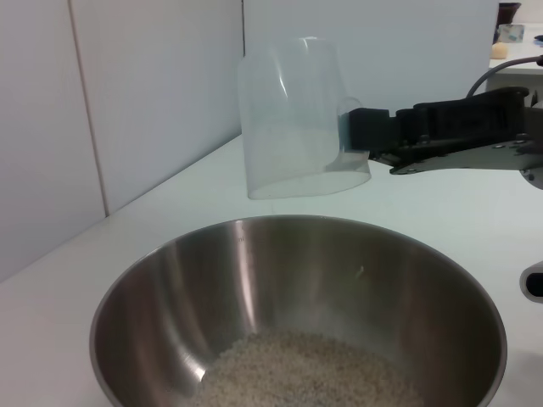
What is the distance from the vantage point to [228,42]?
0.813m

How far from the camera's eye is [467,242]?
0.519 m

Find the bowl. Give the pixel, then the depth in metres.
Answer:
(254,281), 0.396 metres

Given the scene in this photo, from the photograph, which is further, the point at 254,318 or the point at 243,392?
the point at 254,318

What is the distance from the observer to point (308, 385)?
349 mm

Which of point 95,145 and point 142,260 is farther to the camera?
point 95,145

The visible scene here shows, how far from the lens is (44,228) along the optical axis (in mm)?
517

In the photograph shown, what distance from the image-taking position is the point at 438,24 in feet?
2.558

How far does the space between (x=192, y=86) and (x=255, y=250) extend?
1.314 ft

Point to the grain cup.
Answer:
(298, 119)

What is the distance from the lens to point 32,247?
0.507 metres

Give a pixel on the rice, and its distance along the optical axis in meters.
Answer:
(310, 373), 0.358 meters

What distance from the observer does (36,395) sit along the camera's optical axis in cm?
35.5

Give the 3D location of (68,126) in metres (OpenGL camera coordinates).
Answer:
(-0.198, 0.079, -0.523)

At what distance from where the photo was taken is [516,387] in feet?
1.136

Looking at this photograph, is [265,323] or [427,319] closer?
[427,319]

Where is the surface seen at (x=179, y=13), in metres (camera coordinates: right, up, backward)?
(-0.112, 0.250, -0.674)

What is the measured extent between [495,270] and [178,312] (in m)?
0.291

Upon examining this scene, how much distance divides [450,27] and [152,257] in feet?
2.076

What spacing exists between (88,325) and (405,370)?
0.248 meters
